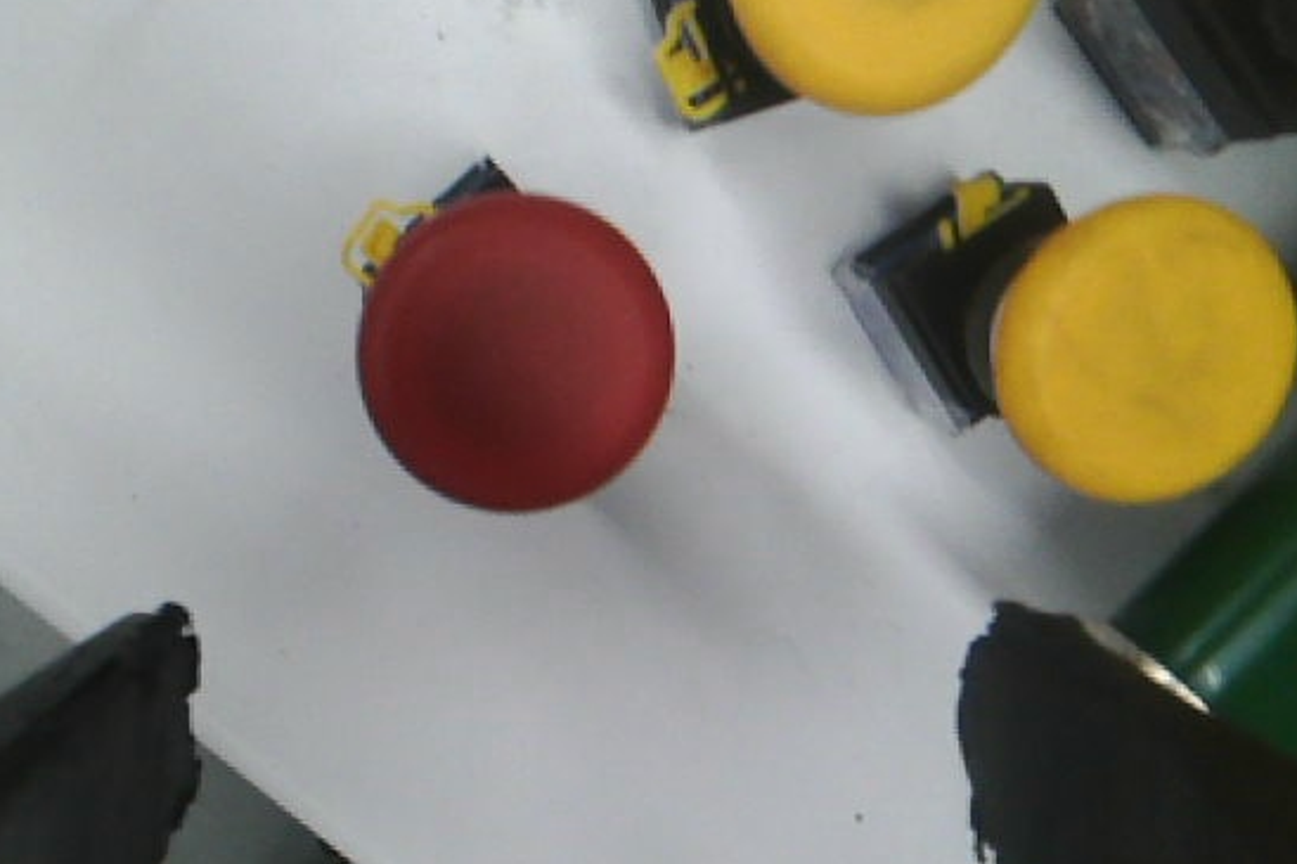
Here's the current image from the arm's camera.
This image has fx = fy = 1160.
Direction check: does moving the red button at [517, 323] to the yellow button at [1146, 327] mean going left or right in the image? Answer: right
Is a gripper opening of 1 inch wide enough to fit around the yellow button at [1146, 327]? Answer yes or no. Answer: no
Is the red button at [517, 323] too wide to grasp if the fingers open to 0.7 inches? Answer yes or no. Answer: yes
